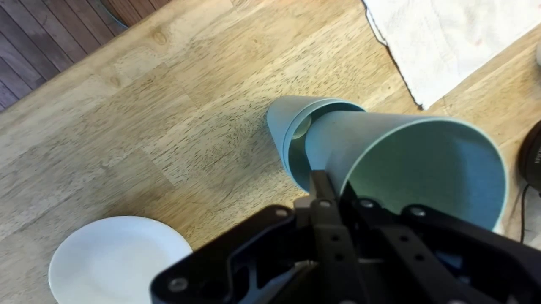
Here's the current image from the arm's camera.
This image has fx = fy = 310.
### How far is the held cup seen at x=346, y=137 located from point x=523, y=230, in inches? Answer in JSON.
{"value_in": 24.7}

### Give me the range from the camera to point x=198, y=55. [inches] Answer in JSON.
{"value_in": 13.9}

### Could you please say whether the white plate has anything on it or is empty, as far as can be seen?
The visible part of the white plate is empty.

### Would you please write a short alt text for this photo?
A black gripper holds a pale blue-green cup above a wooden table, with more of the same color cups, a white plate and a white cloth nearby.

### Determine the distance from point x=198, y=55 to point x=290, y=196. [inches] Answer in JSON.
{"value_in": 8.8}

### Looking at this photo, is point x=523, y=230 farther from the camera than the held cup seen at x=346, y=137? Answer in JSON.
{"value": true}

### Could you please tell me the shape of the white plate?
The white plate is round.

